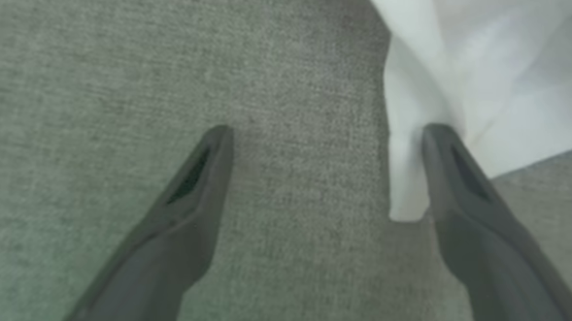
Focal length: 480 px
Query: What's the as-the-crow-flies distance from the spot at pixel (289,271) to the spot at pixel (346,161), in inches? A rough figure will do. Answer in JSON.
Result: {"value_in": 1}
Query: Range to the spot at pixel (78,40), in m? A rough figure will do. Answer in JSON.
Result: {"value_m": 0.10}
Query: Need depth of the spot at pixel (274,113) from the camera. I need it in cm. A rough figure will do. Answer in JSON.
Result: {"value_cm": 11}
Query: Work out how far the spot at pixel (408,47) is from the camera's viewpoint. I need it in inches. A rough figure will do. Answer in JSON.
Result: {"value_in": 4}
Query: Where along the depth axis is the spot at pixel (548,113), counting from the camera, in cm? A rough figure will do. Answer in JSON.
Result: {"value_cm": 11}
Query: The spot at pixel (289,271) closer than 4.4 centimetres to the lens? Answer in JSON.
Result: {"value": false}
